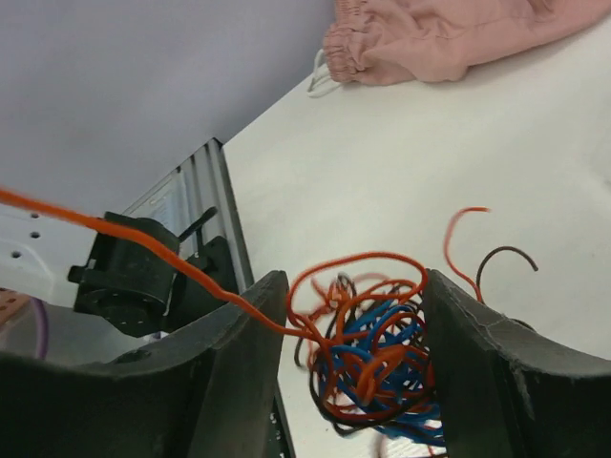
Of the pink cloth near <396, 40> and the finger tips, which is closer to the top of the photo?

the pink cloth near <396, 40>

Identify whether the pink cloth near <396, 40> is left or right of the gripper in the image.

right

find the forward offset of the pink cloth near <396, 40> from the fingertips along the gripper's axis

approximately 35.2 cm

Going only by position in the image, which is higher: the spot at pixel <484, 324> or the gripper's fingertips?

the gripper's fingertips

